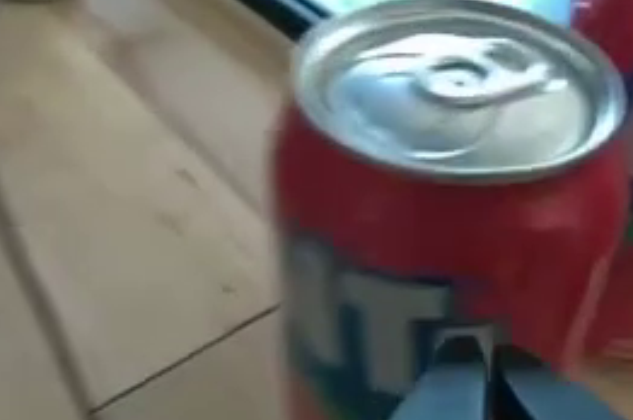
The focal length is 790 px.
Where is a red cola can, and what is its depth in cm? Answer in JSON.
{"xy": [450, 155], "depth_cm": 11.8}
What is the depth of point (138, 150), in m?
0.372
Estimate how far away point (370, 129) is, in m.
0.120
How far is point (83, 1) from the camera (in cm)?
46.4
